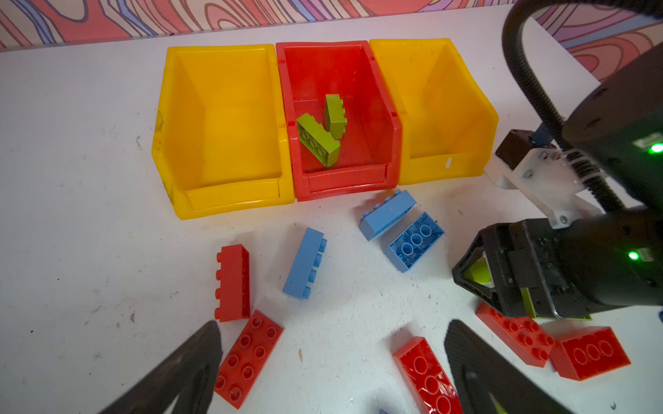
Operator: Which is safer from a crop that removes the bottom part of the photo, the red lego at column 247, row 357 or the light blue lego at column 415, row 240?
Robot: the light blue lego
Operator: Is the red lego at column 247, row 357's center x pixel coordinate greater than the light blue lego at column 415, row 240's?
Robot: no
Operator: If the image were flipped left-to-right, on which side of the red lego at column 247, row 357 would the light blue lego at column 415, row 240 be, right or left?
Robot: left
